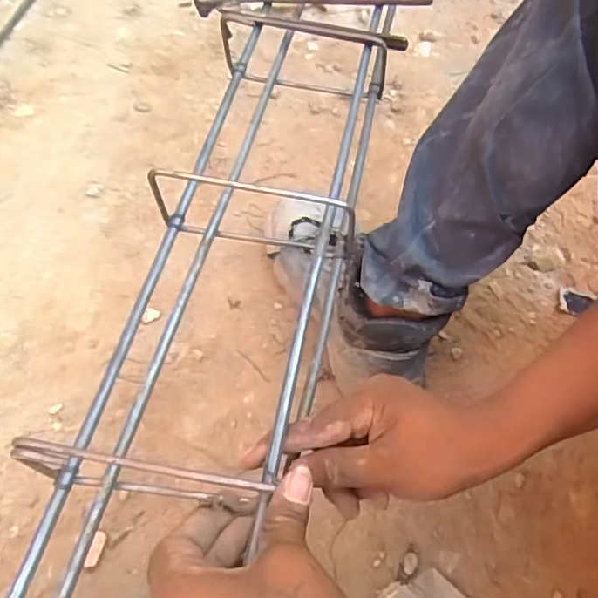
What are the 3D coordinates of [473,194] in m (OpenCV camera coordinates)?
(0.140, -0.083, 0.412)

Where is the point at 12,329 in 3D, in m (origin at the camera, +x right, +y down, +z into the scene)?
(-0.295, 0.028, 0.648)

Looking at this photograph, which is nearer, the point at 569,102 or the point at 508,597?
the point at 569,102

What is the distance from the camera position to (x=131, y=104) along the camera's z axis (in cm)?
81.4

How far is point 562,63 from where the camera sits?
0.345m

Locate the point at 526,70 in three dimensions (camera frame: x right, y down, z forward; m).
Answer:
(0.165, -0.166, 0.365)

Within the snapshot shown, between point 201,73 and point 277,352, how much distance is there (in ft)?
1.581

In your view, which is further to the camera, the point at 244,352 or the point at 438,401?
the point at 244,352

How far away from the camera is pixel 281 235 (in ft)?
1.994

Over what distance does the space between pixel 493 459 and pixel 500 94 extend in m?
0.259

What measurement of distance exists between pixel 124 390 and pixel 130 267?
14.8 centimetres

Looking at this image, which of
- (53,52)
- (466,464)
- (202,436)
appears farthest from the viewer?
(53,52)

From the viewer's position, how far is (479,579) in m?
0.493

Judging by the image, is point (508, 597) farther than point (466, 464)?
Yes

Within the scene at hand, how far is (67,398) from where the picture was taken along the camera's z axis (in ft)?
2.000

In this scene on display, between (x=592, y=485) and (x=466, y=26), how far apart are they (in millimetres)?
743

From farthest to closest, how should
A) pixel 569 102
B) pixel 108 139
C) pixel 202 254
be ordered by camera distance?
1. pixel 108 139
2. pixel 202 254
3. pixel 569 102

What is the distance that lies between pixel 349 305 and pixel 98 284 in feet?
1.038

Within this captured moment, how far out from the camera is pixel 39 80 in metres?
0.849

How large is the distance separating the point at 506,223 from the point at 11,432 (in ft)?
1.674

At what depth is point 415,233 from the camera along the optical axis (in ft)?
1.464

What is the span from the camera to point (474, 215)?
42.2 centimetres

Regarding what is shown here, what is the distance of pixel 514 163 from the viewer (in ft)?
1.279
